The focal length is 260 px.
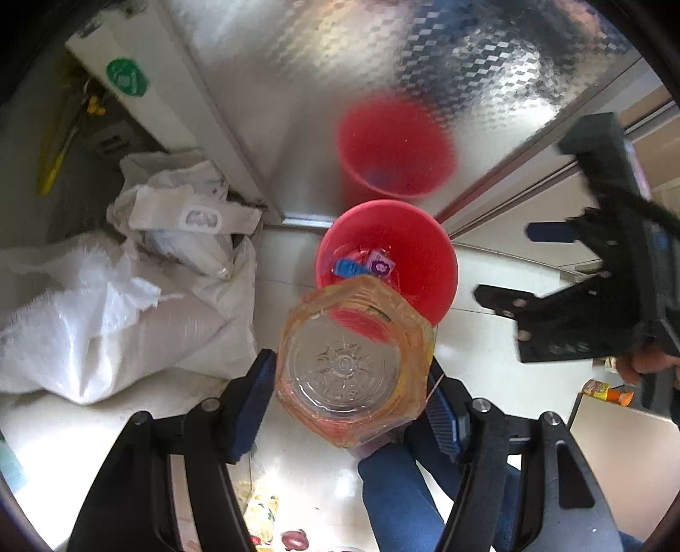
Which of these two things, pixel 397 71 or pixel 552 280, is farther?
pixel 552 280

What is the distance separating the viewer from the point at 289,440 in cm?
58.5

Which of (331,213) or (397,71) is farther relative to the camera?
(331,213)

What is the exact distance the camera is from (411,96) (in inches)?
7.02

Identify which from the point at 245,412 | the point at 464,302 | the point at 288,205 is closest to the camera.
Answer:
the point at 245,412

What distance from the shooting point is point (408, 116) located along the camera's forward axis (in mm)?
209

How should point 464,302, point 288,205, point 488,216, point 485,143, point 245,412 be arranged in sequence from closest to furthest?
point 245,412, point 485,143, point 488,216, point 288,205, point 464,302

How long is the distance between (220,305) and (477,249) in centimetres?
63.5

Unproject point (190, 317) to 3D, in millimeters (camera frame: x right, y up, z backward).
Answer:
(-261, -53, -388)

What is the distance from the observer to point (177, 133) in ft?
0.74

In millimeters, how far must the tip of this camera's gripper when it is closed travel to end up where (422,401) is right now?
55

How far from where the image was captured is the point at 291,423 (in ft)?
1.94

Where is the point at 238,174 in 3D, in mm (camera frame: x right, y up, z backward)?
(-156, 167, -339)

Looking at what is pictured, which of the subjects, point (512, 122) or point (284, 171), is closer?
point (512, 122)

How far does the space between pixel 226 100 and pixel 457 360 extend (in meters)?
0.72

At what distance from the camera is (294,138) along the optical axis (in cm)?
26.9

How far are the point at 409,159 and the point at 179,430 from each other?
1.111ft

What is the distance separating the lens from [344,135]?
0.26 meters

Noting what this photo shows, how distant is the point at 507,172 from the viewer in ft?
0.84

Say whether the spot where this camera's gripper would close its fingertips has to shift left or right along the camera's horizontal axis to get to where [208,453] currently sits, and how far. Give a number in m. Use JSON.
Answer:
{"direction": "left", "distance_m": 0.036}

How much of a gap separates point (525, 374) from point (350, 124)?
2.709ft

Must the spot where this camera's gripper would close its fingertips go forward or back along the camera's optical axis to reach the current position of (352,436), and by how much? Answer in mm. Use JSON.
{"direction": "back", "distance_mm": 54}

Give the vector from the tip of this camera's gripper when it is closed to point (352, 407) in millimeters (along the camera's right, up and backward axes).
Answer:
(3, -5, 51)

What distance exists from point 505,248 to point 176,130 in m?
0.71

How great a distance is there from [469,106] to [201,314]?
48.5 centimetres

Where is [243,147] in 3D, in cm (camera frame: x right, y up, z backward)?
(-12.9, 18.0, -28.5)

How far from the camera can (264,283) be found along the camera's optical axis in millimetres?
611
